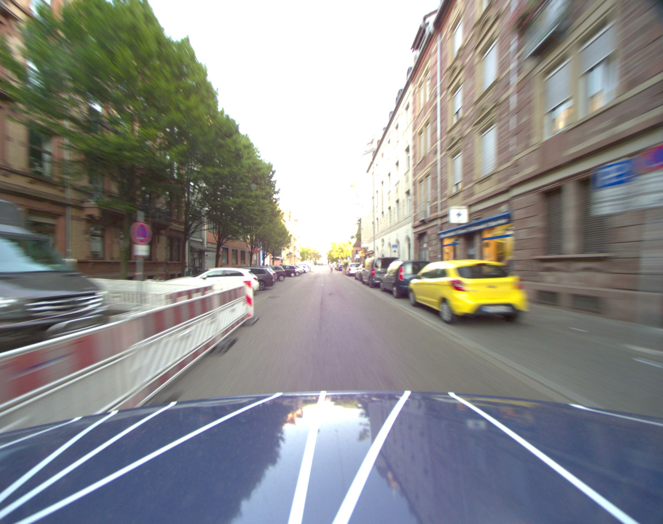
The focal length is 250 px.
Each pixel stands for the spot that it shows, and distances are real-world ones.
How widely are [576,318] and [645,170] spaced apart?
4.07 metres

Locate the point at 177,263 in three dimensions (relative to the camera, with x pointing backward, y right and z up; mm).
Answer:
(-21643, -13744, -193)

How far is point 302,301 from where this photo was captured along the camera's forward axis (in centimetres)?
1145

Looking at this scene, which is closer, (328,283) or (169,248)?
(328,283)

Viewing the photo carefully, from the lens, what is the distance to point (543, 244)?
7.96 m

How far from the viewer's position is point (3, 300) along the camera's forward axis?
12.0 feet

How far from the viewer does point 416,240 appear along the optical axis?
18597mm

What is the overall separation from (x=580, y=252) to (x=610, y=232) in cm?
98

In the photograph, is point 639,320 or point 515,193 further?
point 515,193

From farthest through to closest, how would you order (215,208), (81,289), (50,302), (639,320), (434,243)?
(434,243) → (215,208) → (639,320) → (81,289) → (50,302)

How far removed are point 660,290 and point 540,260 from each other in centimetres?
287

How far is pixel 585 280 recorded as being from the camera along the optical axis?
21.6 feet

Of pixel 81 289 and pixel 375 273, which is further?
pixel 375 273

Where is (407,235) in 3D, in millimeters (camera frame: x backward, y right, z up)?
(-20869, 6245, 2188)

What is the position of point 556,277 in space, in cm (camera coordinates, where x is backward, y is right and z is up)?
(-743, 648, -44)

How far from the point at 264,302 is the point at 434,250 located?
10.4m

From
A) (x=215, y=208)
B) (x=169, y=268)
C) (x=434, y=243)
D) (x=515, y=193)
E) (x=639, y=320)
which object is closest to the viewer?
(x=639, y=320)

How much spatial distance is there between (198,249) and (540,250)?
25877mm

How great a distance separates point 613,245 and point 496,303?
313cm

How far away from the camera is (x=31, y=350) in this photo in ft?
12.2

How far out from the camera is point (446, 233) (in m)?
13.8

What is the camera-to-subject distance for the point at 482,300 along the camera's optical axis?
18.2 feet

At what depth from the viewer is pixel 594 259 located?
21.4ft
